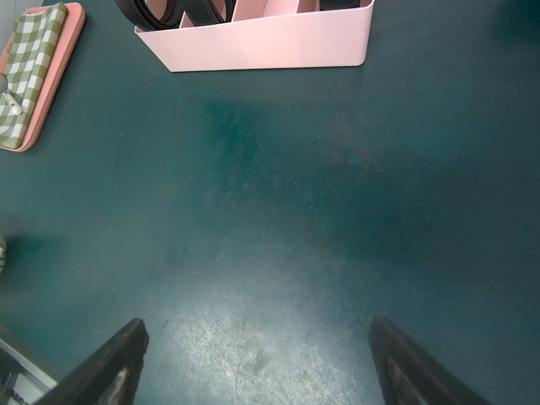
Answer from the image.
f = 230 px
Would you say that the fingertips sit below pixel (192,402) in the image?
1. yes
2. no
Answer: 2. no
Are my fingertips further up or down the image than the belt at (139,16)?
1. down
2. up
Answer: 1. down
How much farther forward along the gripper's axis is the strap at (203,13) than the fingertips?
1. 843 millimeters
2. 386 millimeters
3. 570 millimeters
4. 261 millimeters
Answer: 4. 261 millimeters
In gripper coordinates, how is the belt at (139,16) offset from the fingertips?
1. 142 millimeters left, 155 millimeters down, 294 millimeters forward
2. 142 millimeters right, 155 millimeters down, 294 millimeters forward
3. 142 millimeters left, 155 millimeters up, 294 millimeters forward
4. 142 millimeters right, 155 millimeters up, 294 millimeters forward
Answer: 3. 142 millimeters left, 155 millimeters up, 294 millimeters forward
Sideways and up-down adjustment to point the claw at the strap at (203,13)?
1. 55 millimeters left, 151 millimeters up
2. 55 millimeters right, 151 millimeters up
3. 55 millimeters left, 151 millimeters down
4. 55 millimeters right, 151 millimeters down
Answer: 1. 55 millimeters left, 151 millimeters up
